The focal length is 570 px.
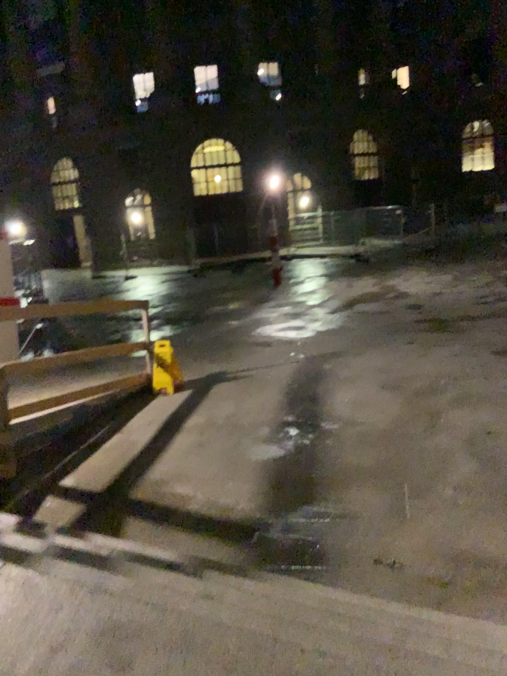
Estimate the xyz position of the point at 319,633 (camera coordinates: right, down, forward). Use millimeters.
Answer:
(227, 1026, 1917)

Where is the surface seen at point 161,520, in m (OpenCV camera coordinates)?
(-0.66, 1.36, 4.07)

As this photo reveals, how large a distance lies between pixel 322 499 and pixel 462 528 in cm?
99

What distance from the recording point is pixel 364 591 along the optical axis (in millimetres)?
3102

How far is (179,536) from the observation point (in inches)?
148

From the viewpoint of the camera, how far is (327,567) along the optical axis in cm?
334

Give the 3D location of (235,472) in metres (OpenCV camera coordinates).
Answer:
(-0.14, 1.18, 4.70)

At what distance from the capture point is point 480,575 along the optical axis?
3.20 meters

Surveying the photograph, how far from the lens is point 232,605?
7.33 ft

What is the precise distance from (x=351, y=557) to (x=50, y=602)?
1.98 m

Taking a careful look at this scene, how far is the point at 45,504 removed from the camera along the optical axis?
174 inches

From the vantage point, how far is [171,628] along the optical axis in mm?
1876

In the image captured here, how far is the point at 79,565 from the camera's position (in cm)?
262

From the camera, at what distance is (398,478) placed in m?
4.39
